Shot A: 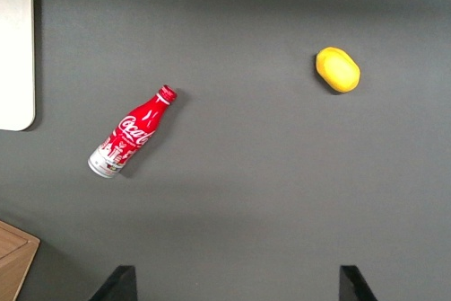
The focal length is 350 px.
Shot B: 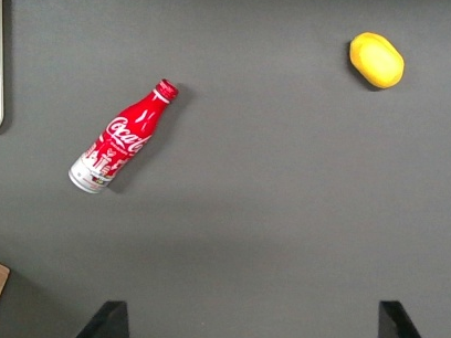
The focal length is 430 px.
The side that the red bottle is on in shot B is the left.
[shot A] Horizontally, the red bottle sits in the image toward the left.
